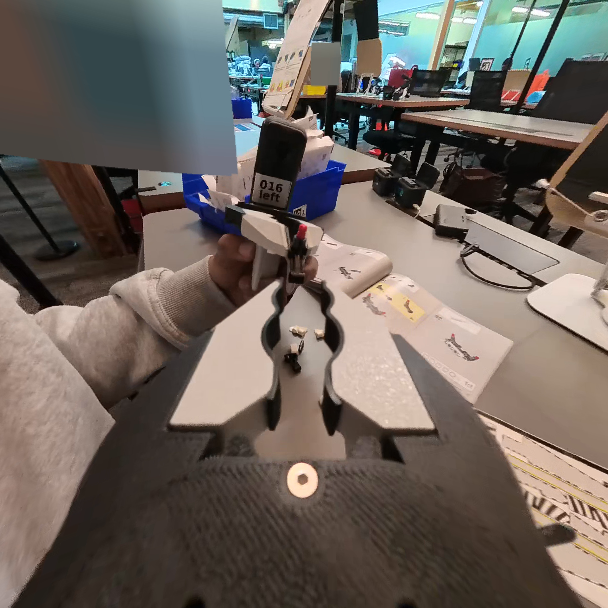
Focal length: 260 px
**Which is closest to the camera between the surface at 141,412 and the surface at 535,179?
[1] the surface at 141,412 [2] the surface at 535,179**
1

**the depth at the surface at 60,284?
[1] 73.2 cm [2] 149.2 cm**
2

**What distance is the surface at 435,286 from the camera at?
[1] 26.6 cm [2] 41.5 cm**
2

